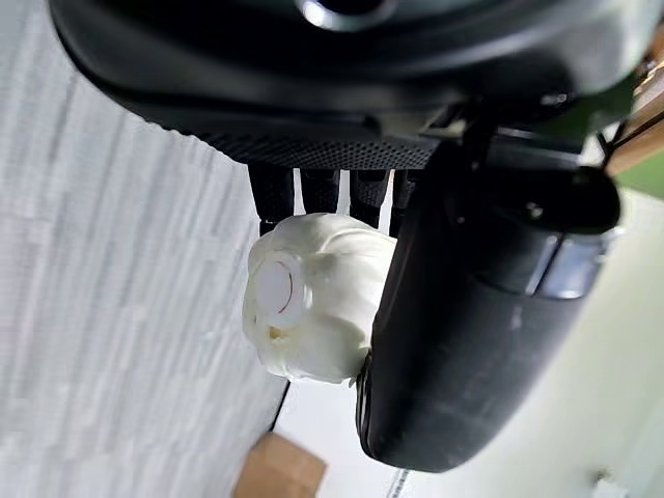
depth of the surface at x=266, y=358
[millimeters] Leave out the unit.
105

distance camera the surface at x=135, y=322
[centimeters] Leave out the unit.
95.2

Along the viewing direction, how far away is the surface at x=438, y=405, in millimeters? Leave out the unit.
66

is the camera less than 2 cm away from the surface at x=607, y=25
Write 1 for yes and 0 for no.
0

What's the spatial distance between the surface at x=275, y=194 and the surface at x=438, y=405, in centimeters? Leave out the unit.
10.3

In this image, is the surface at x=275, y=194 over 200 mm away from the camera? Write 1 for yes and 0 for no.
0

